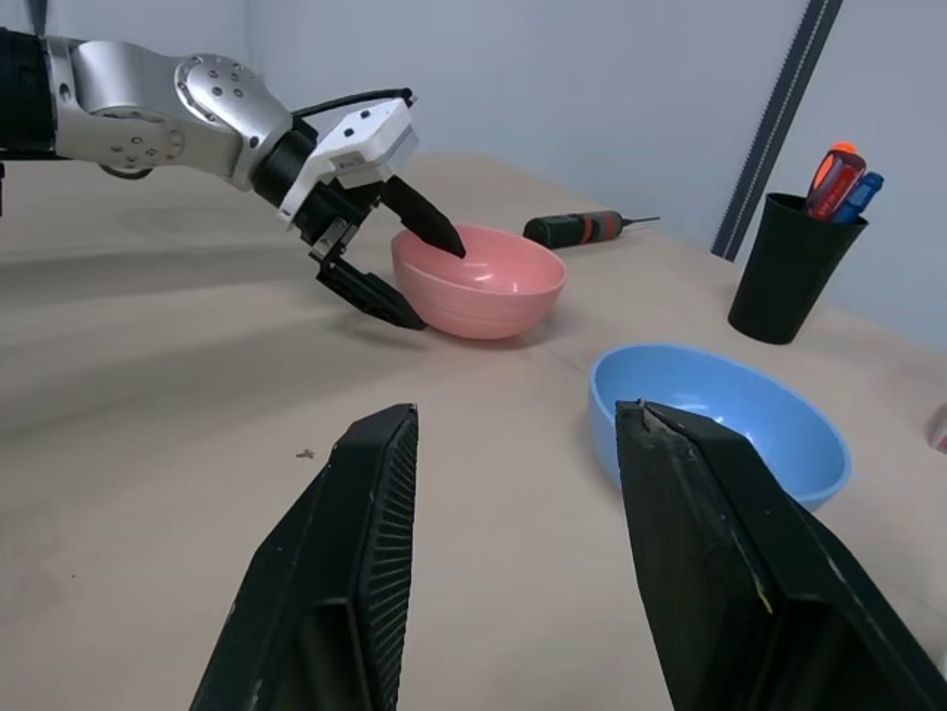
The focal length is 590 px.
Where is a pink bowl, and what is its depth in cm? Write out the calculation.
Location: (521, 277)
Opposite edges: (397, 282), (564, 282)
Size in pixels = 564 - 397 = 167 px
Physical size ~ 12.0 cm
Distance = focal length * physical size / size in pixels = 590 * 12.0 / 167 = 42.4 cm
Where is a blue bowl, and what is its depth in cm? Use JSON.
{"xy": [804, 451], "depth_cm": 30.6}
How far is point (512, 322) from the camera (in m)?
0.393
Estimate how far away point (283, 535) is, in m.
0.065
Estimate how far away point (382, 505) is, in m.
0.068
